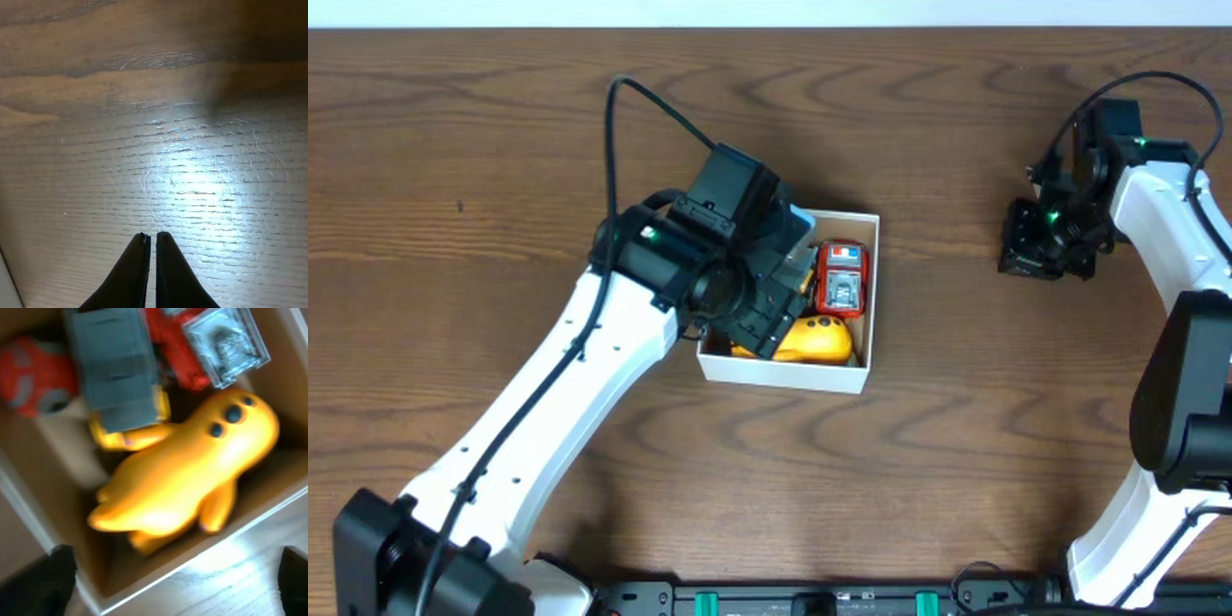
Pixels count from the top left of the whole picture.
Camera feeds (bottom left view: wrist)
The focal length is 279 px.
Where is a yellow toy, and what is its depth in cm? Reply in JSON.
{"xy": [187, 466], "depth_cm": 17.6}
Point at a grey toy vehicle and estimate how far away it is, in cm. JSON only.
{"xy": [114, 367], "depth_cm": 17.5}
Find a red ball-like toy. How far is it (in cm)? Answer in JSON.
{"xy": [29, 378], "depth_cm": 17.8}
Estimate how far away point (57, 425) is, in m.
0.241
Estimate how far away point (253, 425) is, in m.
0.182
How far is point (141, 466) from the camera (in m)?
0.180
